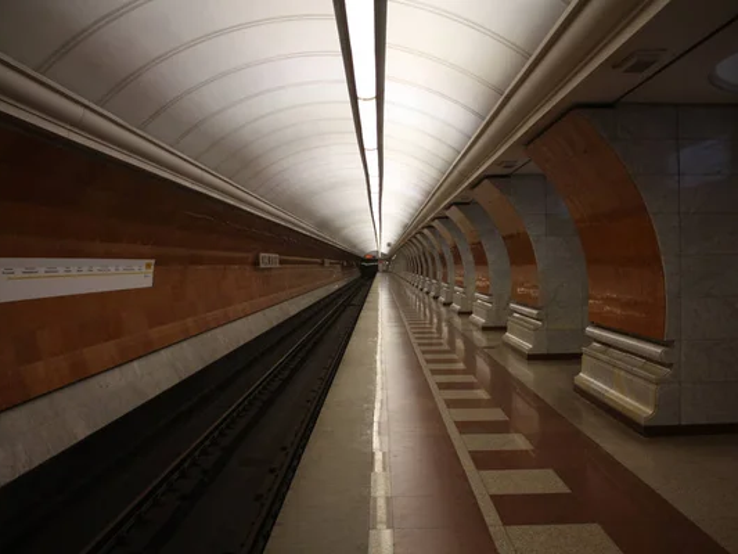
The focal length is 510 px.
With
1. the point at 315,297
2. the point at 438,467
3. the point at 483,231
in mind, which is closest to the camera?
the point at 438,467

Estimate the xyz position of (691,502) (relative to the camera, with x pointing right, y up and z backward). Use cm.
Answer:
(235, -164, -371)

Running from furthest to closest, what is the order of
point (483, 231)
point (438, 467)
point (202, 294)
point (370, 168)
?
point (483, 231) → point (370, 168) → point (202, 294) → point (438, 467)

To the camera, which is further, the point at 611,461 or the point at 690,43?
the point at 611,461

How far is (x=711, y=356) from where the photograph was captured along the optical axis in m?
5.11

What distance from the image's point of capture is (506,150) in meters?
6.86

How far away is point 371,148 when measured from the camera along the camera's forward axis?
8.97m

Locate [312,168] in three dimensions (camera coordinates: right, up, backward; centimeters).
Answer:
(-122, 234, -1109)

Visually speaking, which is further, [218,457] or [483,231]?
[483,231]

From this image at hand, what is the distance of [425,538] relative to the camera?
3291 mm

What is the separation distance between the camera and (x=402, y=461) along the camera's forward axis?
181 inches

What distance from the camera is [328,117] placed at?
7.81 m

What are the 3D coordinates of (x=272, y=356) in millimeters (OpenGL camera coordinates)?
(-2262, -1859, -12042)

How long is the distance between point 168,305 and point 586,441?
6052 millimetres

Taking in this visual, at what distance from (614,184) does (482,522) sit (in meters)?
3.79

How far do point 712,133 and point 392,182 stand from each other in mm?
8848

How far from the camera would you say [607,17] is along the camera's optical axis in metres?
3.26

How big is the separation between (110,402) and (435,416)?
3711mm

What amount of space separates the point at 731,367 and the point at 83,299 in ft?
22.4

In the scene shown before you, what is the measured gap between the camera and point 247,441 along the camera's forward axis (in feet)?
20.3

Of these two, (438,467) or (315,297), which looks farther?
(315,297)

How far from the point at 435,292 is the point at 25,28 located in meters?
23.6

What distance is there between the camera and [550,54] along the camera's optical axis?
4065 mm
